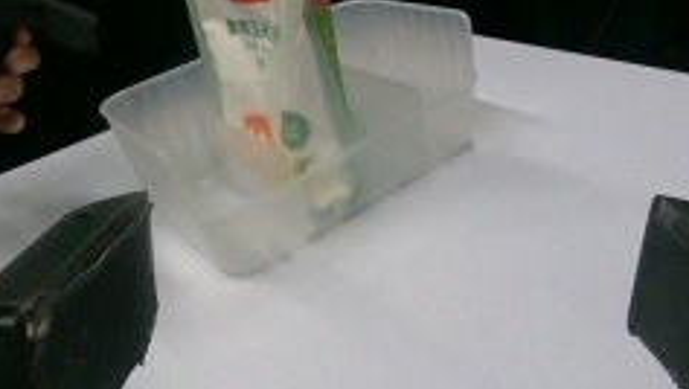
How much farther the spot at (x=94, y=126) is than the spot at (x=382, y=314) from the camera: 95.5 centimeters.
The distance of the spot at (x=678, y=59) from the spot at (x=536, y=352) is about 181.7 centimeters.
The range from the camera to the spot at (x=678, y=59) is 182.3 centimeters.
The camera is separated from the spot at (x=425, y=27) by 47.2 centimeters.
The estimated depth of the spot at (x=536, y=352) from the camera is 29.4 centimeters.
